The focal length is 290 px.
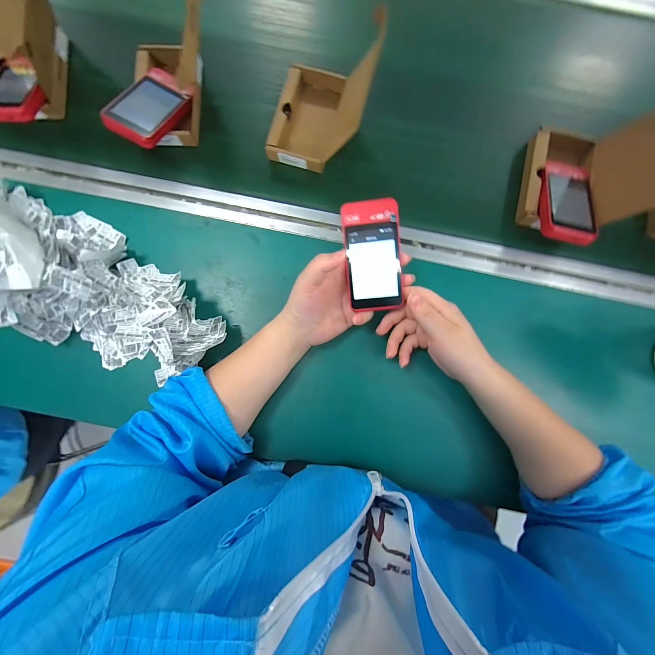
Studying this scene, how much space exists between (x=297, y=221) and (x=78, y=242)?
0.996 feet

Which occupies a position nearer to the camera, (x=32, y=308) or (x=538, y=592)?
(x=538, y=592)

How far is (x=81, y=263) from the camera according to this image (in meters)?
0.33

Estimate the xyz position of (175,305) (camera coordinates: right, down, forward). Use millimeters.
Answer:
(-177, -26, 338)

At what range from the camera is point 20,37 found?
339mm

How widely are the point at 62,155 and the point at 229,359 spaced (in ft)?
1.37

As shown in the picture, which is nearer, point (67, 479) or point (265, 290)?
point (67, 479)

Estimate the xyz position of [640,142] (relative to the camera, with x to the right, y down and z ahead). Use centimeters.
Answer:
(44.4, -26.3, 41.4)

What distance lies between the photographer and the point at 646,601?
0.713 ft

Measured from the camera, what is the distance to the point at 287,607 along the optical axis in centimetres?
16.0

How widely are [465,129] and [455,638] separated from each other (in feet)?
5.25

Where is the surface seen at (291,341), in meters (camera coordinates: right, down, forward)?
(-0.042, 0.016, 0.338)

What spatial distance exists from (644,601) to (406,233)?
413mm

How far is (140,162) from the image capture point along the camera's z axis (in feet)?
1.43

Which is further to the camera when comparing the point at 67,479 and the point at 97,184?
the point at 97,184

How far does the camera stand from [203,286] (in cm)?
39.5

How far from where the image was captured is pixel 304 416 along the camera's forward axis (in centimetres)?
37.3

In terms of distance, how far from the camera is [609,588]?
0.22 metres

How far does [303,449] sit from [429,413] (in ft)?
0.56

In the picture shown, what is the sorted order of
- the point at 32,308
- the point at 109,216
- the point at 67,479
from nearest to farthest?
1. the point at 67,479
2. the point at 32,308
3. the point at 109,216

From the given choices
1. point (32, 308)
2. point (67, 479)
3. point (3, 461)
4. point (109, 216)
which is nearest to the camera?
point (67, 479)

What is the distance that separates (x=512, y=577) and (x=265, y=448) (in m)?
0.27

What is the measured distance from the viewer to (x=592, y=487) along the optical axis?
0.926ft
